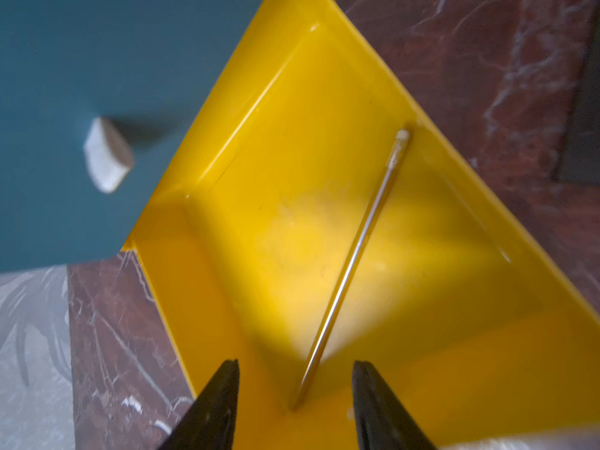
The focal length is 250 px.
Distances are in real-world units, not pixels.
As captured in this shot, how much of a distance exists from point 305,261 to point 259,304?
0.183ft

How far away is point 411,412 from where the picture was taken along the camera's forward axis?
0.116 meters

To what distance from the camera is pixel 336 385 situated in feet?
0.564

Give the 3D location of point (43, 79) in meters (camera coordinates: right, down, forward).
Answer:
(-0.080, -0.042, 0.077)

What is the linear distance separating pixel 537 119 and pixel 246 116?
6.74 inches

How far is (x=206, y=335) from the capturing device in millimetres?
182

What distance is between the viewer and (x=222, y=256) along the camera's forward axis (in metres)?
0.219

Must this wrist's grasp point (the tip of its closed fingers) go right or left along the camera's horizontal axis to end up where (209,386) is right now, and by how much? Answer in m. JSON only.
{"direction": "left", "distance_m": 0.027}

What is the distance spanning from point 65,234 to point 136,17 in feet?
0.350

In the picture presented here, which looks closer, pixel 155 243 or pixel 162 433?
pixel 155 243

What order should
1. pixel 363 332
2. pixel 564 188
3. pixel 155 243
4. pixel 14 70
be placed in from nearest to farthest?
pixel 14 70 → pixel 564 188 → pixel 363 332 → pixel 155 243

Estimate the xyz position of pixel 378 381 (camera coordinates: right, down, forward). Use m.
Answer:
(0.025, 0.046, 0.080)

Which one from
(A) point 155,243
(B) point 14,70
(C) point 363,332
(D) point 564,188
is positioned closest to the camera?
(B) point 14,70

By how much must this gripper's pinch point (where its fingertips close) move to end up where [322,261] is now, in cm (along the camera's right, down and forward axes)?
(1.6, -2.8, 7.6)

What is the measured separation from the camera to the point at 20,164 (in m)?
0.091

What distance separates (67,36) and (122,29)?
15 millimetres

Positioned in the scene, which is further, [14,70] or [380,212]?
[380,212]

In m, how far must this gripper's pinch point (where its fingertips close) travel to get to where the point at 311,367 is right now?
0.095

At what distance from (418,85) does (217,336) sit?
20.2 centimetres

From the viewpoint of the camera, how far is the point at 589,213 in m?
0.110

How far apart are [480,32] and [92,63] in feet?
0.547

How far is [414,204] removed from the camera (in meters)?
0.140

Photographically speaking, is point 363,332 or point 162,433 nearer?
point 363,332

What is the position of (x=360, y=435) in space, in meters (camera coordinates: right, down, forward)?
(0.021, 0.068, 0.087)

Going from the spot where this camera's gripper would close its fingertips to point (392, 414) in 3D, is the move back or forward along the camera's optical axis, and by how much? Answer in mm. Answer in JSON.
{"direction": "back", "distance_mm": 28}

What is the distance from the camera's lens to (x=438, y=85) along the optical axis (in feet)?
0.445

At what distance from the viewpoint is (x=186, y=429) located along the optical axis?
0.062 m
